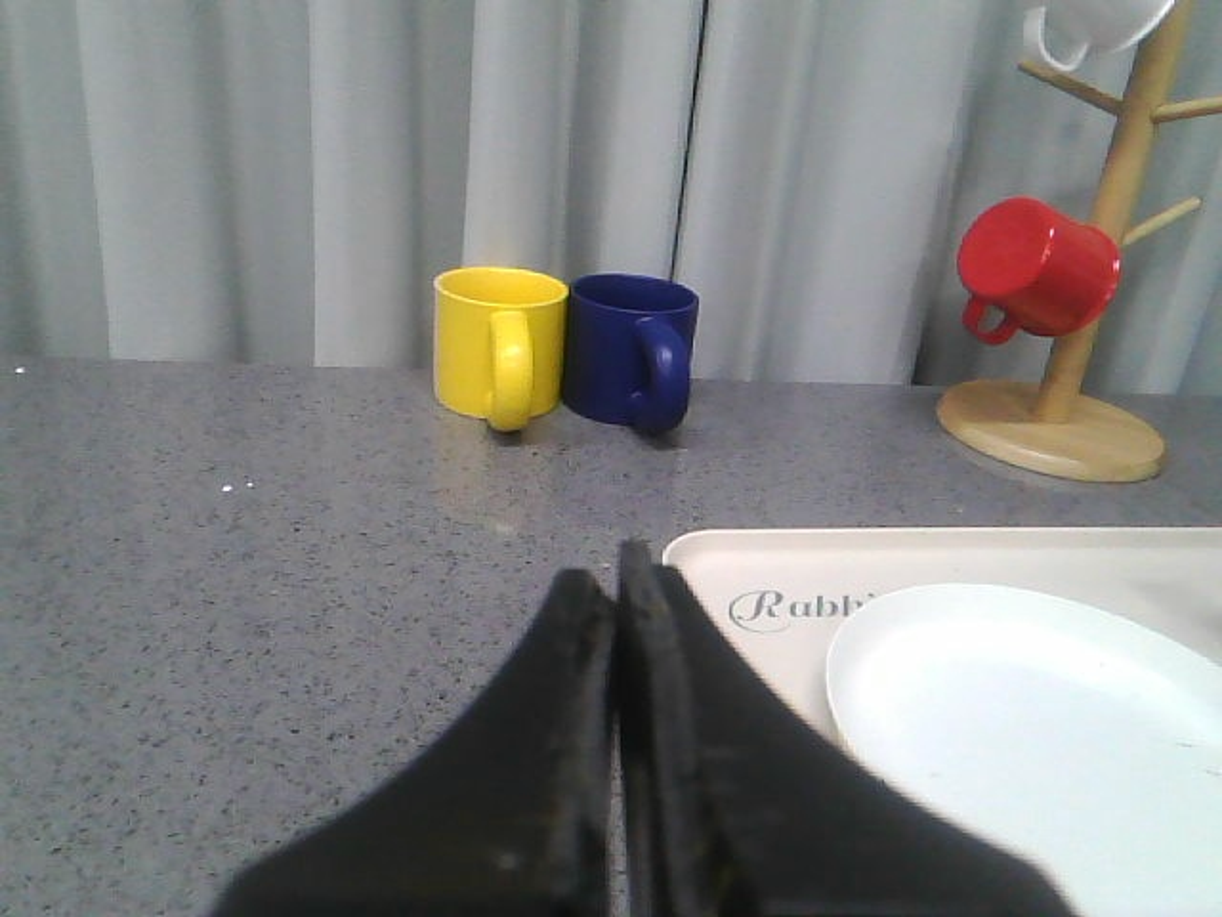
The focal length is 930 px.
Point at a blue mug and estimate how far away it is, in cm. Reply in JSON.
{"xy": [631, 325], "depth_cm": 59.0}
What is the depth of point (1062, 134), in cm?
68.9
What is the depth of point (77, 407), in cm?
57.5
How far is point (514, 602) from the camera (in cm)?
43.0
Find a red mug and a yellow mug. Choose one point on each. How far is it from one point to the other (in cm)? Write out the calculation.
Red mug: pixel (1033, 262), depth ≈ 55.6 cm
Yellow mug: pixel (499, 333), depth ≈ 57.0 cm
Difference across the image ≈ 32.0 cm
Depth difference = 57.0 - 55.6 = 1.4 cm
Distance = √(difference across the image² + depth difference²) = √(32.0² + 1.4²) = 32.0 cm
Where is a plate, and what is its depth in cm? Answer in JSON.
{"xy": [1041, 721], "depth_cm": 38.7}
